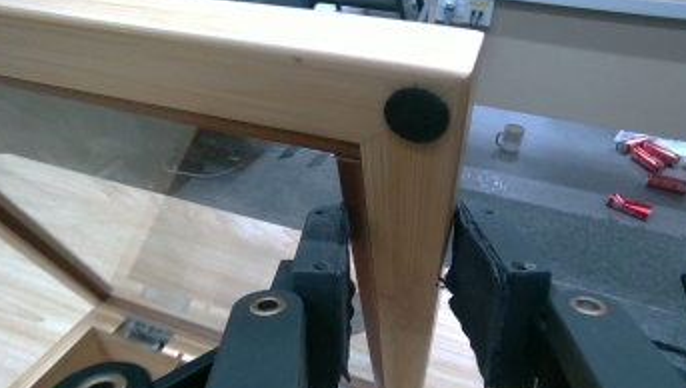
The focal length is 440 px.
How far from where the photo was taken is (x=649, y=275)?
4.177 feet

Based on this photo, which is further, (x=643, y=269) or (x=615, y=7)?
(x=643, y=269)

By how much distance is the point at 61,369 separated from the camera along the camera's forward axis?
276 mm

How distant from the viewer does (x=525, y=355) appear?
75 millimetres

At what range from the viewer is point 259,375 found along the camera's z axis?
2.15 inches

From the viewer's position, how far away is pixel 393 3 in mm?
3122

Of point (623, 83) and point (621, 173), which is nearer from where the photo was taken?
point (623, 83)

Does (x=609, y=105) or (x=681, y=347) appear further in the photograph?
(x=609, y=105)

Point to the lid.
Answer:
(245,59)

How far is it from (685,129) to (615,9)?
1.490 feet

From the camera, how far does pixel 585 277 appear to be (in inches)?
50.32

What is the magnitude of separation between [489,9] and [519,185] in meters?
0.68

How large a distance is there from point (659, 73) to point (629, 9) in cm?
22.3

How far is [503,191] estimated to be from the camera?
1640 mm

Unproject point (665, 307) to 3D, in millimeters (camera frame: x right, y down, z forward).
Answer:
(921, 323, 1174)

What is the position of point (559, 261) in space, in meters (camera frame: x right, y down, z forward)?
(0.688, 0.213, 1.338)

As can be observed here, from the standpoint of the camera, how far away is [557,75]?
1.34 metres

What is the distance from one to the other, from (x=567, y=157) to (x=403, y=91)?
2.01 meters
